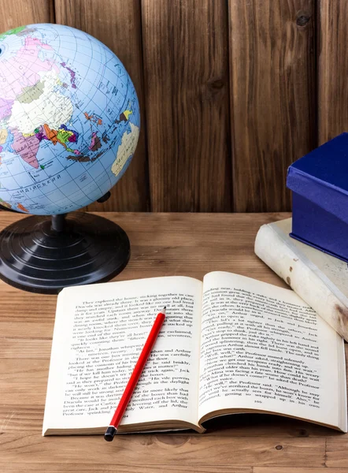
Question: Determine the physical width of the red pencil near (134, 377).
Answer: 0.6 centimeters

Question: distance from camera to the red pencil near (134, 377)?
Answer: 90.6 centimeters

